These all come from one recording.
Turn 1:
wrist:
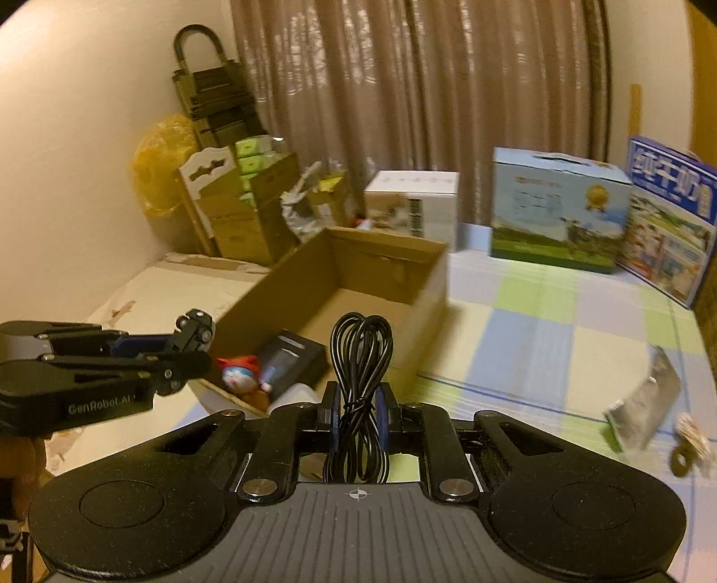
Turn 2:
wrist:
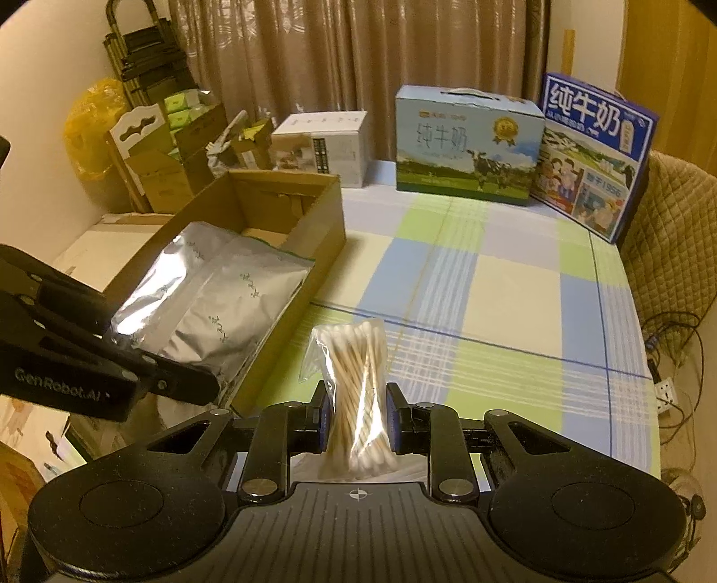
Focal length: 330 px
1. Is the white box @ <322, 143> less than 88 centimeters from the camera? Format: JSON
{"result": true}
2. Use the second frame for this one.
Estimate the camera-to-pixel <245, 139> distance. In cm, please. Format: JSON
{"result_cm": 104.7}
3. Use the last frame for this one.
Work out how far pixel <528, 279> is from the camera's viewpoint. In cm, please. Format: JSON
{"result_cm": 47.2}
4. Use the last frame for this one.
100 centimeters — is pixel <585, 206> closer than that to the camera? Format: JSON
{"result": true}
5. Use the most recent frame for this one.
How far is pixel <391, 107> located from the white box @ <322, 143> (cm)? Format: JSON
{"result_cm": 101.6}
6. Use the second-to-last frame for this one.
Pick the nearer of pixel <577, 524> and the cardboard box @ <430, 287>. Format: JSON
{"result": "pixel <577, 524>"}
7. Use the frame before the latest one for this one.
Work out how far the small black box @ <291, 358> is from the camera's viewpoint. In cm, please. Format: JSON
{"result_cm": 43.2}
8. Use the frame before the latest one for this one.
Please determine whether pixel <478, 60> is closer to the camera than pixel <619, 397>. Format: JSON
{"result": false}
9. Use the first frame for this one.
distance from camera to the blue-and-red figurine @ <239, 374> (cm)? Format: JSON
{"result_cm": 34.1}
